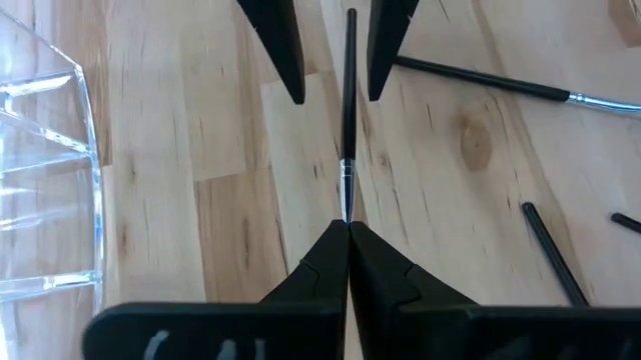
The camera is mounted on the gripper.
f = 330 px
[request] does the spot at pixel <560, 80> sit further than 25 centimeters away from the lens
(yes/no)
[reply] no
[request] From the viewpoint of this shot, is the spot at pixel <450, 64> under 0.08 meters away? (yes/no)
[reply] no
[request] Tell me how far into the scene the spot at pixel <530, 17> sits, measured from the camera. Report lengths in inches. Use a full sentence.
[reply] Looking through the camera, the spot at pixel <530, 17> is about 7.3 inches away.
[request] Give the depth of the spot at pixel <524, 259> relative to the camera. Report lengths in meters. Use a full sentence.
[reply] The spot at pixel <524, 259> has a depth from the camera of 0.160 meters.
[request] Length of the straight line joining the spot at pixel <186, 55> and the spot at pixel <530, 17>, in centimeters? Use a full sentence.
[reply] Between the spot at pixel <186, 55> and the spot at pixel <530, 17>, the distance is 20.2 centimeters.
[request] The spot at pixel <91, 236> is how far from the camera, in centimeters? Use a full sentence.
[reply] From the viewpoint of this photo, the spot at pixel <91, 236> is 17.1 centimeters away.
